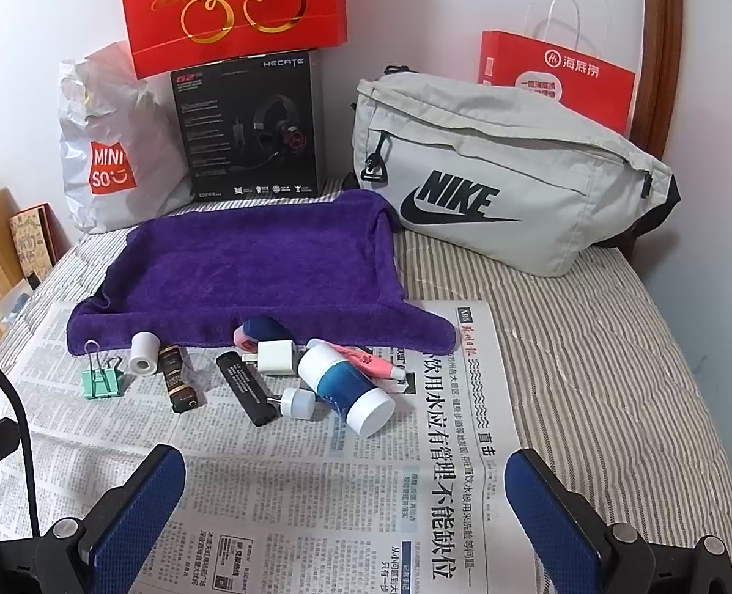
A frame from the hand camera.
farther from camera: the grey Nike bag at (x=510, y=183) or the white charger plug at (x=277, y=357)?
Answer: the grey Nike bag
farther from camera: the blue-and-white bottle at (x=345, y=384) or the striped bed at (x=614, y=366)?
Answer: the striped bed
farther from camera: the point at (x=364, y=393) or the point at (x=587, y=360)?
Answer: the point at (x=587, y=360)
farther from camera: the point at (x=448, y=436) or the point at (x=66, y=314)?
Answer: the point at (x=66, y=314)
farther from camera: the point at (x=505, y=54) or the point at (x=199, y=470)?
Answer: the point at (x=505, y=54)
